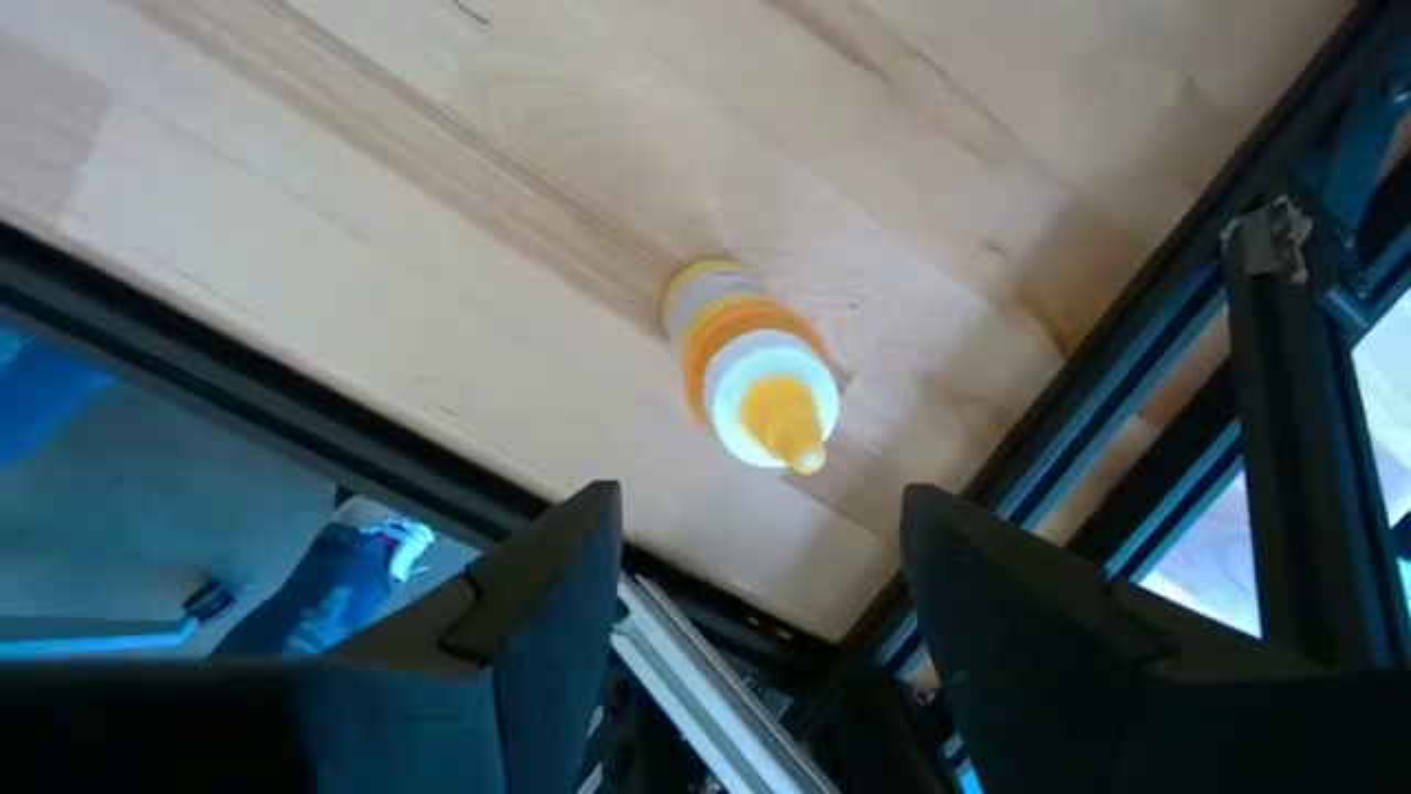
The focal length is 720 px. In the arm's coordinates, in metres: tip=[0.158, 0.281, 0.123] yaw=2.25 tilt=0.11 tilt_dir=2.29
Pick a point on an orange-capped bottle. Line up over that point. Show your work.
Orange-capped bottle: at (746, 387)
Spot straight below the gripper: (731, 409)
Gap right in the image ≈ 0.004 m
Gap up in the image ≈ 0.005 m
Image right, in the arm's axes = (cos(yaw), sin(yaw)) = (cos(2.25), sin(2.25)) = (-0.628, 0.778)
Image up, in the arm's axes = (-sin(yaw), cos(yaw)) = (-0.778, -0.628)
Move = gap right * image right + gap up * image up = 0.004 * (-0.628, 0.778) + 0.005 * (-0.778, -0.628) = (-0.006, 0.000) m
Target = tip + move = (0.158, 0.281) + (-0.006, 0.000) = (0.152, 0.281) m
Distance to move = sqrt((-0.006)^2 + 0.000^2) = 0.006 m
Lined up already (within 0.02 m)? 0.006 < 0.02, so yes
